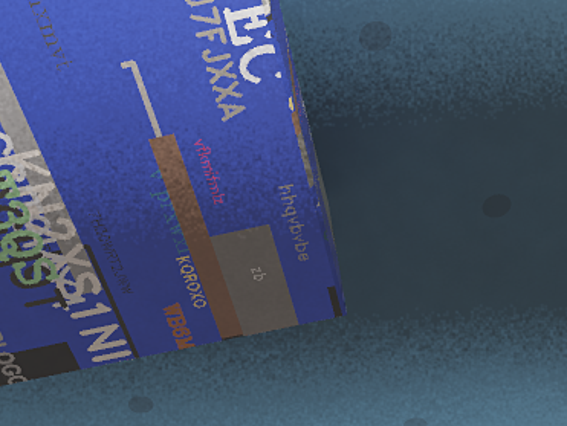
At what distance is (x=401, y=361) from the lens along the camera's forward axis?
0.219 meters

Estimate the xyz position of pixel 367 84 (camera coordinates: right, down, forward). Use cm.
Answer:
(1.7, -2.5, 17.3)

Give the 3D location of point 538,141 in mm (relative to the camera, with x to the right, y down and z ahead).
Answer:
(53, -15, 183)

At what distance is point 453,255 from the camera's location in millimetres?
200

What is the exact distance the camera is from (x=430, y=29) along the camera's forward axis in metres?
0.166

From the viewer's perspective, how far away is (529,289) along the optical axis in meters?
0.207

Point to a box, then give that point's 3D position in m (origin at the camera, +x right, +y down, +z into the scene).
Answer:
(54, 74), at (-0.034, -0.020, 0.128)

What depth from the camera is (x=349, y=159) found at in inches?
7.20

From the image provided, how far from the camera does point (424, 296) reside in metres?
0.207

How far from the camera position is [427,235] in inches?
7.72

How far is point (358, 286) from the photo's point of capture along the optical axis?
0.668ft
